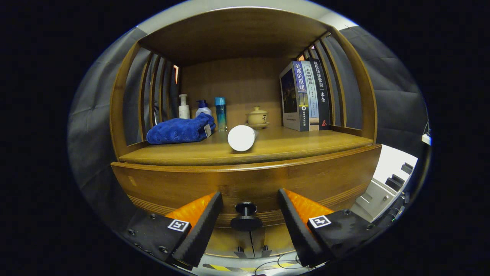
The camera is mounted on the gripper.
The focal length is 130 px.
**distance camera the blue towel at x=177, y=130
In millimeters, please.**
272

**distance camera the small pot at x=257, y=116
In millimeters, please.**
422

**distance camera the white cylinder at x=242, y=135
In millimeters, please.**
174

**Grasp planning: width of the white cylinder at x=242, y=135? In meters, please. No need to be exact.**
0.04

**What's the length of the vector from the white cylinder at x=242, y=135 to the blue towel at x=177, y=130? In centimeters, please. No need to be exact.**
19

